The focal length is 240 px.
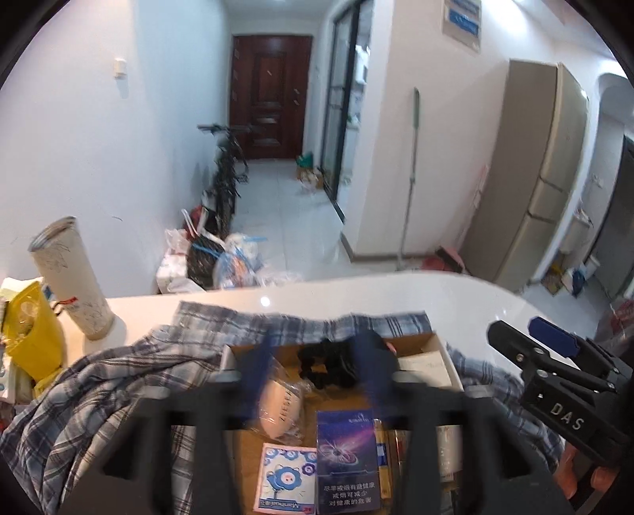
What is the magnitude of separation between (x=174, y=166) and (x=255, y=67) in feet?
8.414

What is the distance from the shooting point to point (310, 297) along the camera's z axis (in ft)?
1.186

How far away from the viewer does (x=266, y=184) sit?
9.141 ft

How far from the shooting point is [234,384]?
2.85 inches

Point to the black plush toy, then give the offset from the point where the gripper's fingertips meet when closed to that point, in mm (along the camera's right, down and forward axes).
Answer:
[329,362], offset (12, 55, 87)

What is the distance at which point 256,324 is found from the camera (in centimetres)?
30.7

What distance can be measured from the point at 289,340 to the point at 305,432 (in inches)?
4.71

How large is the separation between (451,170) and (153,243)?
1.882 meters

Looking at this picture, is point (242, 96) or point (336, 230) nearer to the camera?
point (336, 230)

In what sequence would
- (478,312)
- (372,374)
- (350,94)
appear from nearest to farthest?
(372,374) → (478,312) → (350,94)

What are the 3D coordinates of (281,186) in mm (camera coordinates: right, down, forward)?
(-414, -953, 2754)

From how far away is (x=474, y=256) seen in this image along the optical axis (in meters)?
1.584

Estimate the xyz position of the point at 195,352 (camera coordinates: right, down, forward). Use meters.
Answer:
(-0.137, 0.096, 0.240)

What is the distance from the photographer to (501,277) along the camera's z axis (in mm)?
1344

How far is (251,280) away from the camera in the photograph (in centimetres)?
131.1

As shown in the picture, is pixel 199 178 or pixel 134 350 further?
pixel 199 178

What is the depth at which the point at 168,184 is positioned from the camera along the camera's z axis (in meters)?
1.333

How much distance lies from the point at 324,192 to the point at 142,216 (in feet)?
6.666
